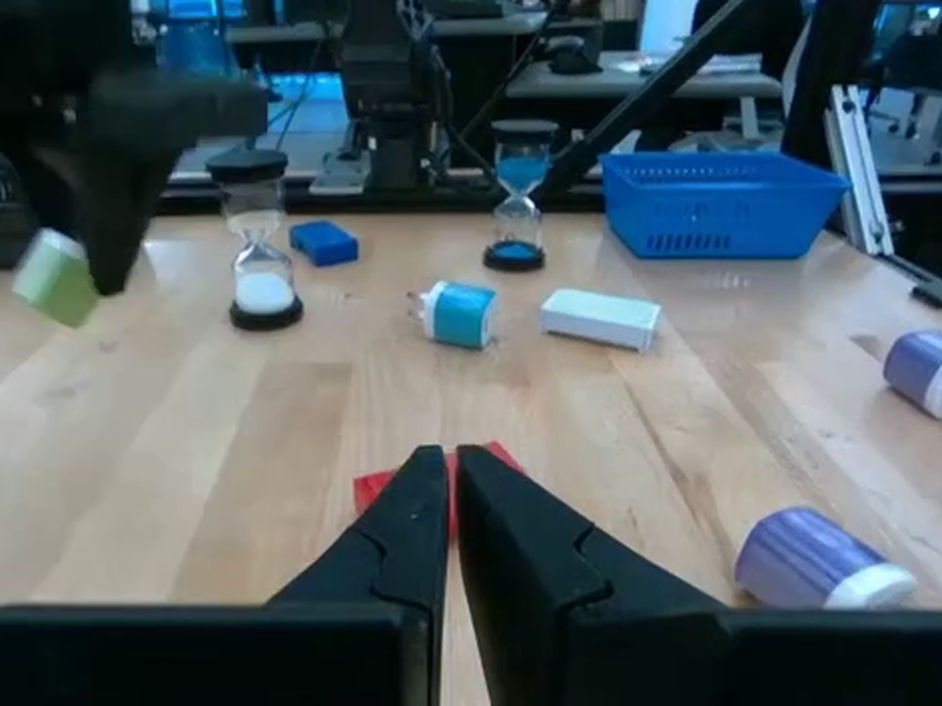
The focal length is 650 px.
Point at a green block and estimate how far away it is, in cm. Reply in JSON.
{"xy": [52, 286], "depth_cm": 28.7}
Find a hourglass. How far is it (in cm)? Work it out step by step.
Pixel: (523, 136)
Edge pixels: (516, 269), (526, 120)
Apparent size = sqrt((526 - 516)**2 + (269 - 120)**2) = 149 px
True size ~ 10.1 cm
Distance = focal length * true size / apparent size = 650 * 10.1 / 149 = 44.1 cm
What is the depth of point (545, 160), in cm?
44.5
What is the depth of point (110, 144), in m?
0.218
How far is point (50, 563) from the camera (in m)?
0.230
